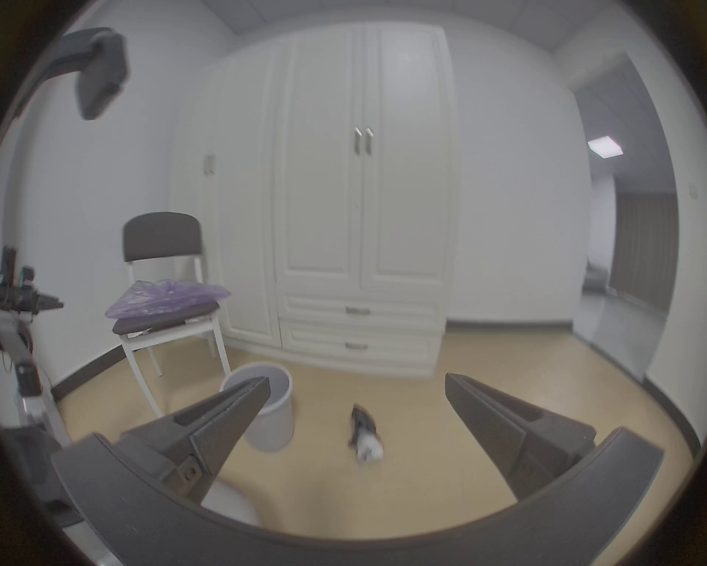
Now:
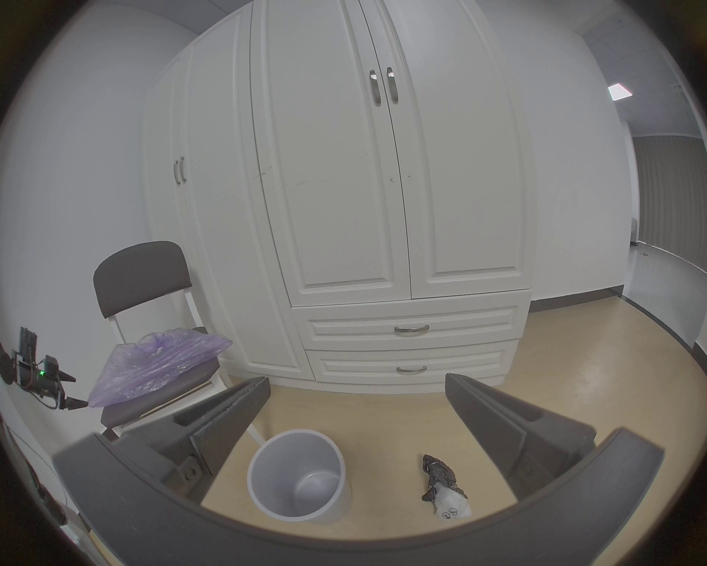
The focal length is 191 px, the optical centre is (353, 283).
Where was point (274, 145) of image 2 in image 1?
[287, 168]
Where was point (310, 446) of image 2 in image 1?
[270, 378]
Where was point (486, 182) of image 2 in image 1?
[421, 215]
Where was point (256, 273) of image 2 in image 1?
[254, 254]
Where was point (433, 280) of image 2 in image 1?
[376, 277]
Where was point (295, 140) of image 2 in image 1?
[301, 168]
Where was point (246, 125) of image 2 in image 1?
[269, 147]
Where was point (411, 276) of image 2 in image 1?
[361, 271]
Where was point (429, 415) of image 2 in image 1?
[366, 385]
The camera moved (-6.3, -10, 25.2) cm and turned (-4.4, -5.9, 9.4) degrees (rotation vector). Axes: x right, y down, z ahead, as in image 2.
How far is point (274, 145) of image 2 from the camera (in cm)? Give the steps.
Same point in image 1: (287, 168)
Lens distortion: too large to triangulate
Depth ≈ 45.9 cm
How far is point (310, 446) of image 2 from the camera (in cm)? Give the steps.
Same point in image 1: (270, 378)
Lens distortion: too large to triangulate
Depth ≈ 40.3 cm
